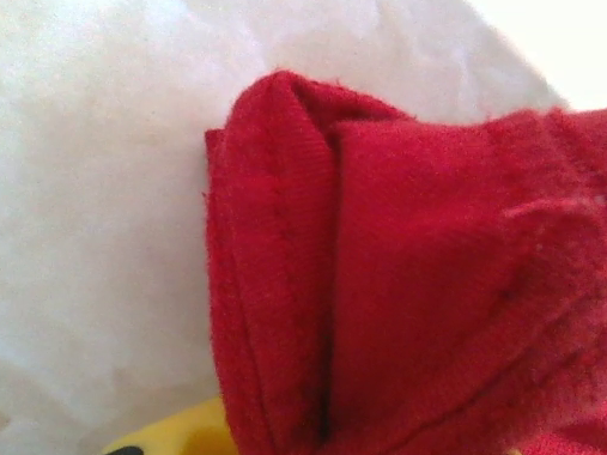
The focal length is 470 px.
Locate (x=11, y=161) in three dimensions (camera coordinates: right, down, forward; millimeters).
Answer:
(-45, -10, 73)

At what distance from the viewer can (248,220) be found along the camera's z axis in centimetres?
6.6

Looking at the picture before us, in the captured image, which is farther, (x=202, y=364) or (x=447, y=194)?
(x=202, y=364)

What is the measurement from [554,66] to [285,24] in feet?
0.277

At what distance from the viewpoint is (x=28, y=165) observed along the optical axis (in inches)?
2.91

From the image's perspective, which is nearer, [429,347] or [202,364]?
[429,347]

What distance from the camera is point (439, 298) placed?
61 mm

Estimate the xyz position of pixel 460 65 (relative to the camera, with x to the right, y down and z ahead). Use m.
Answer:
(0.039, -0.040, 0.115)

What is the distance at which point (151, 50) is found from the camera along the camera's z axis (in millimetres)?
81

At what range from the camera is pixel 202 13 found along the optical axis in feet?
0.279

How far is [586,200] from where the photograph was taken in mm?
62

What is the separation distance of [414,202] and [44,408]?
0.223 feet

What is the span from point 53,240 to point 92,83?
0.087 feet

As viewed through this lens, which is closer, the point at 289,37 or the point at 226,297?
the point at 226,297

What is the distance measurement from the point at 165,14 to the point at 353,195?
0.047m

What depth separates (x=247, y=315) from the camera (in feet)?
0.206

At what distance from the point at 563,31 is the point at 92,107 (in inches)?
5.01

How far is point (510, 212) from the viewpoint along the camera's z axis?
6.2cm

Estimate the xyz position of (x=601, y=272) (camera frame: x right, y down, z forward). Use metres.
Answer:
(0.037, 0.006, 0.058)

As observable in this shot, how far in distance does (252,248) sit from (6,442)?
0.052m

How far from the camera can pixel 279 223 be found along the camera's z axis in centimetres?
6.6
